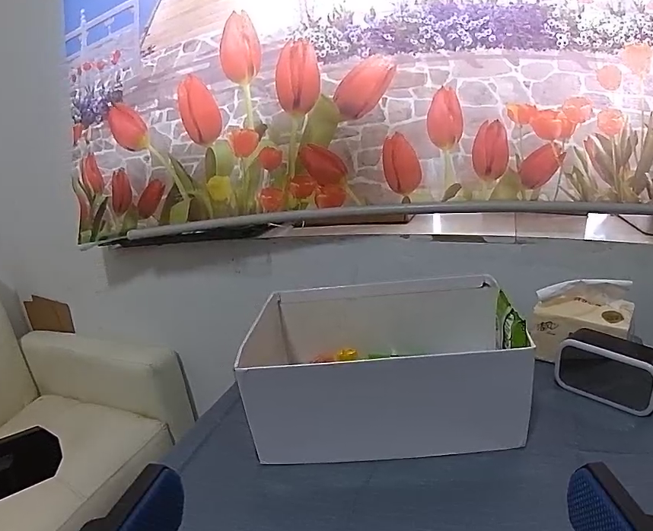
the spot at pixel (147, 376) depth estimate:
100cm
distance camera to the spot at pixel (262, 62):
74cm
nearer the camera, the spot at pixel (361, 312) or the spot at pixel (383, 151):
The spot at pixel (361, 312)
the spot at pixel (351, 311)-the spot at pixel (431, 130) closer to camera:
The spot at pixel (351, 311)
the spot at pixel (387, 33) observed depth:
67cm
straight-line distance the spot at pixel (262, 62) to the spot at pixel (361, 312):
46cm
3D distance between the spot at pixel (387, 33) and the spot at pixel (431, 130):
17cm
